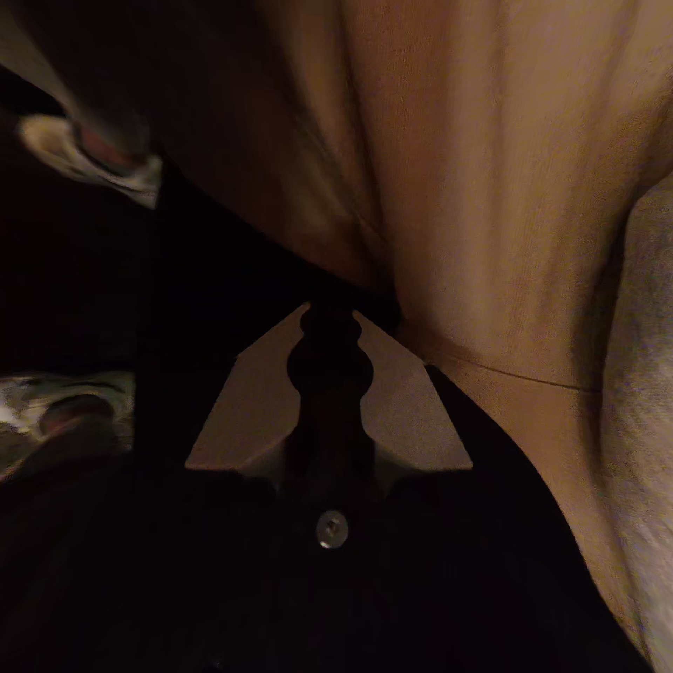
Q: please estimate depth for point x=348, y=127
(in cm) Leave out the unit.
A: 10.4
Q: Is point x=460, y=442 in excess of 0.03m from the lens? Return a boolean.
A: True
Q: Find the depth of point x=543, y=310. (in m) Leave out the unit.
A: 0.110
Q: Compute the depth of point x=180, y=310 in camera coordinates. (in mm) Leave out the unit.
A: 190
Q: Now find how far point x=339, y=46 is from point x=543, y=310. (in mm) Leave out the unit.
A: 115
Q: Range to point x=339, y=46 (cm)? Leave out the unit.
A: 8.9
